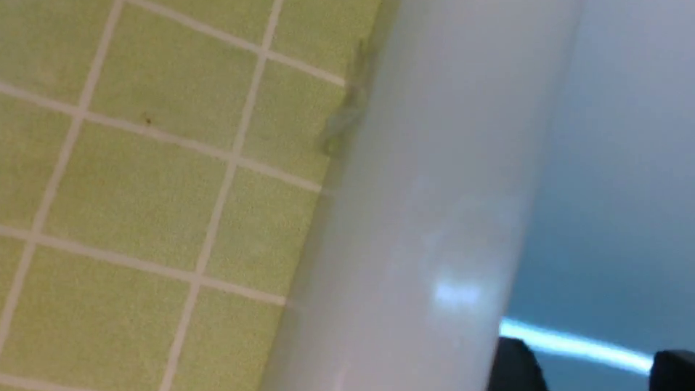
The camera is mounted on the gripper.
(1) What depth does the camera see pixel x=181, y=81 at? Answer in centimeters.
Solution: 23.5 centimeters.
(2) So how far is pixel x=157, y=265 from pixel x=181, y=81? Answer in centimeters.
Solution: 6.6 centimeters.
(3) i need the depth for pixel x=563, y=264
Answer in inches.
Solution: 8.6 inches.
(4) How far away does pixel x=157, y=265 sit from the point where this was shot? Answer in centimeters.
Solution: 22.2 centimeters.
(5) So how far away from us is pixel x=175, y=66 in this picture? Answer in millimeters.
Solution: 235 millimeters.
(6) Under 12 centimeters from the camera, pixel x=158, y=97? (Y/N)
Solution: N.
